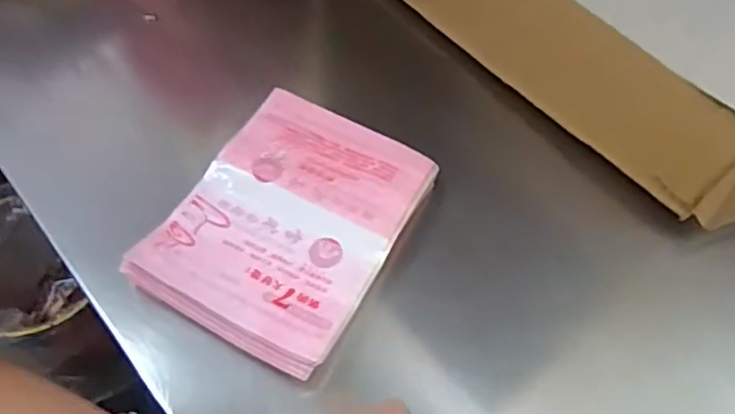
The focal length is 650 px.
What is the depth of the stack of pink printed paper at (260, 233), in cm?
38.9
